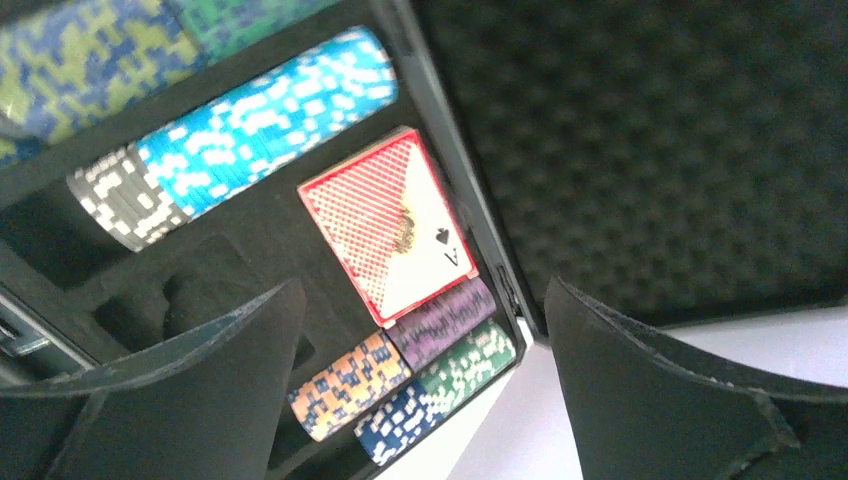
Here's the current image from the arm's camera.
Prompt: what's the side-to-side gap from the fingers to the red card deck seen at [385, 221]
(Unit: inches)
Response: 0.8 inches left.

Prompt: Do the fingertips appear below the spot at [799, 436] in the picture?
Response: No.

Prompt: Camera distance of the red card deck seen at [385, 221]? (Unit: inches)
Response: I'd say 9.1 inches.

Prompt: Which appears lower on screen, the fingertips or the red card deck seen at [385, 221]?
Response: The fingertips are lower in the image.

